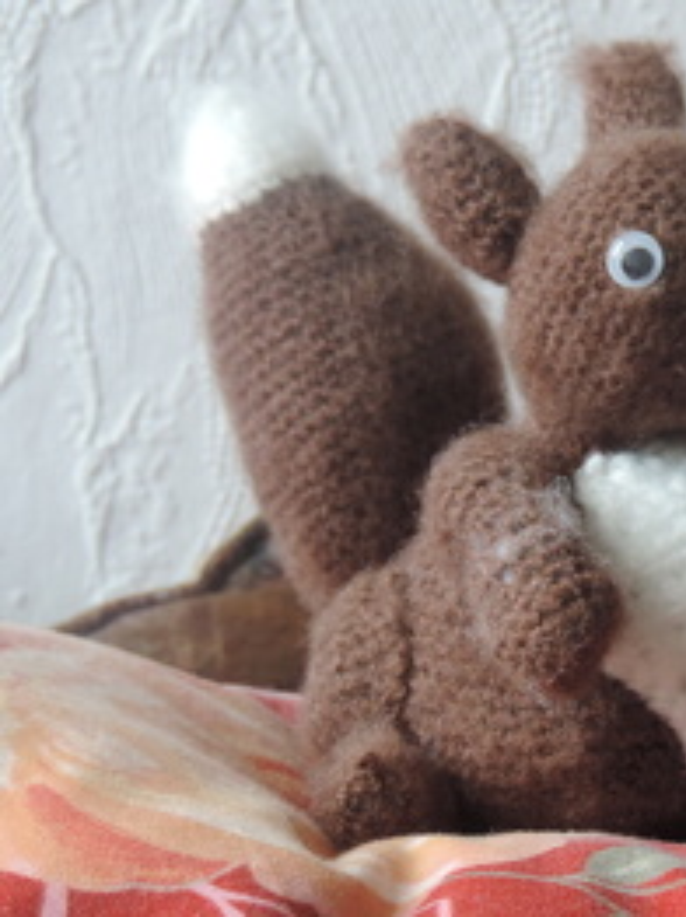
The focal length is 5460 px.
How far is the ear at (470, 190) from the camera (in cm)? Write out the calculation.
Edges: (405, 132), (518, 246)
True size ≈ 3.1 cm
Apparent size = √((518 − 405)² + (246 − 132)²) = 161 px
Depth = focal length × true size / apparent size = 5460 × 3.1 / 161 = 105.1 cm
